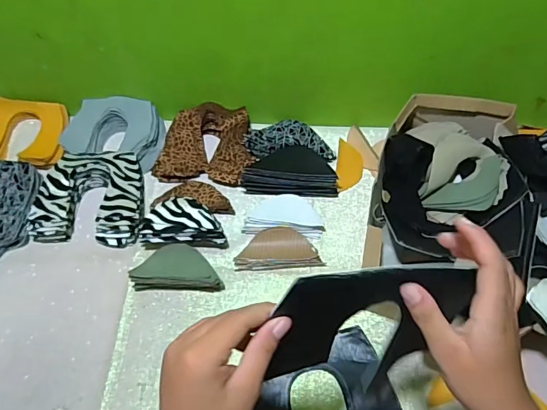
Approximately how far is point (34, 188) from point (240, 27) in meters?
0.40

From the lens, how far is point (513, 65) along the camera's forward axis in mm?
624

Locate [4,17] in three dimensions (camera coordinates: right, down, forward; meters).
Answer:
(-0.388, -0.272, 0.666)

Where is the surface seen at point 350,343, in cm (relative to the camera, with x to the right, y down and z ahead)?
(10.1, 18.1, 57.3)

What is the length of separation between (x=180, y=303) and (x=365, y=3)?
18.86 inches

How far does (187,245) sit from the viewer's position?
2.043 ft

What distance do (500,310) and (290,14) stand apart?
0.47 metres

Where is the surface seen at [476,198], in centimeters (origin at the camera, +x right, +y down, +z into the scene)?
(26.4, -0.9, 55.9)

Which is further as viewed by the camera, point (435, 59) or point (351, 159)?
point (351, 159)

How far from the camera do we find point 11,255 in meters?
0.69

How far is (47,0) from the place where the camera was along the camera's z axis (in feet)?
2.04

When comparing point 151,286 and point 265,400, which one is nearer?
point 265,400

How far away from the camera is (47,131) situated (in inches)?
30.25

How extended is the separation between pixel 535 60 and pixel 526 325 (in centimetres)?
37.8

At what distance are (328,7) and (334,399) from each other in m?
0.51

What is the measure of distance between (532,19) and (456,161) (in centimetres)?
20.4

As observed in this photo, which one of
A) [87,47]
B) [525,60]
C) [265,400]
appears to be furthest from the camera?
[87,47]

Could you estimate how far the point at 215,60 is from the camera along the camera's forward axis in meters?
0.68

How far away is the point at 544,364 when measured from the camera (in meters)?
0.56

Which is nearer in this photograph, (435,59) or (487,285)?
(487,285)

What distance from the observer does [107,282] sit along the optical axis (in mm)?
655

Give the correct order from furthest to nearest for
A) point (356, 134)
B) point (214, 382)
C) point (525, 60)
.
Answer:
point (356, 134) → point (525, 60) → point (214, 382)

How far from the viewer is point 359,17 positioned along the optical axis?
0.59 m
